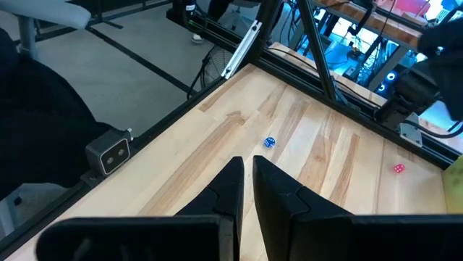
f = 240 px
Tell me whether the small blue ball seen at (269, 143) is left or right of the end effector. Right
How far forward, along the gripper's axis, is the small blue ball seen at (269, 143) from the tips of the jaws? 11.8 inches
